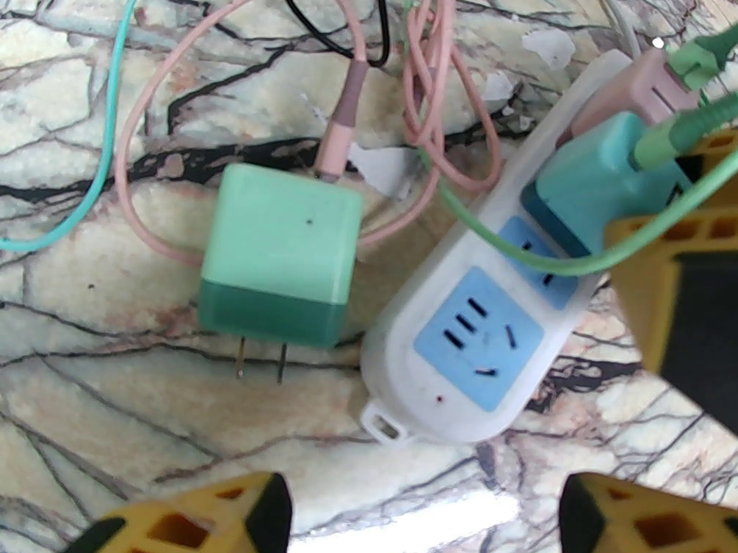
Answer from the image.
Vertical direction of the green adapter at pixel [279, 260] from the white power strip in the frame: up
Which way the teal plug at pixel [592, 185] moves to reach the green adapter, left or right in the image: left.
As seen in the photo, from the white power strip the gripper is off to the left.
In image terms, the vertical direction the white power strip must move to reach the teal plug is up.
